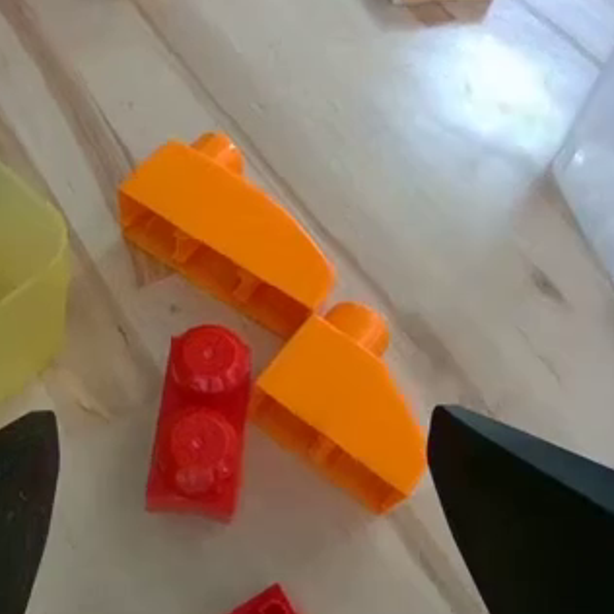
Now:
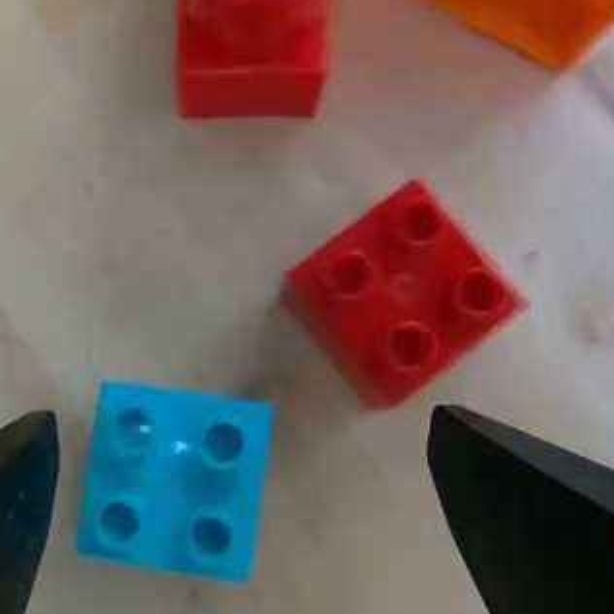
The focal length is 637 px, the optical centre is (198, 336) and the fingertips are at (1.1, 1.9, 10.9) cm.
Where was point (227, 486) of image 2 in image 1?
out of view
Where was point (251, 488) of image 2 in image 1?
out of view
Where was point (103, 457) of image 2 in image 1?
out of view
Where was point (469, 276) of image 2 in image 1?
out of view
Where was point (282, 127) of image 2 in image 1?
[210, 524]
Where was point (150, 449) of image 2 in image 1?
out of view
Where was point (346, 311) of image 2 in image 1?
out of view
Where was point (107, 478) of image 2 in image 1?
out of view
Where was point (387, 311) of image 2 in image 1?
out of view
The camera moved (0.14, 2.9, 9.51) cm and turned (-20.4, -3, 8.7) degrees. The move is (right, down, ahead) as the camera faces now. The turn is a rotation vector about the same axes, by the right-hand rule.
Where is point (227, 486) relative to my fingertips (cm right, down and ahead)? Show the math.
In image 1: out of view, so can't triangulate
Depth ~ 11.0 cm
Right of the camera = (x - centre x) * depth / focal length = (227 - 198) * 11.0 / 637 = 0.5 cm
Down from the camera = (y - centre y) * depth / focal length = (486 - 336) * 11.0 / 637 = 2.6 cm
From the fingertips = (right, down, depth) - fingertips = (0.5, 2.6, 11.0) - (1.1, 1.9, 10.9) = (-0.6, 0.7, 0.1) cm
Is that point where the fingertips would close? yes
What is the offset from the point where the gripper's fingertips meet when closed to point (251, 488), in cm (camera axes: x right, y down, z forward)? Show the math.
In image 1: out of view, so can't triangulate
Depth ~ 11.0 cm
Right of the camera = (x - centre x) * depth / focal length = (251 - 198) * 11.0 / 637 = 0.9 cm
Down from the camera = (y - centre y) * depth / focal length = (488 - 336) * 11.0 / 637 = 2.6 cm
From the fingertips = (right, down, depth) - fingertips = (0.9, 2.6, 11.0) - (1.1, 1.9, 10.9) = (-0.2, 0.7, 0.1) cm
Is that point where the fingertips would close? yes
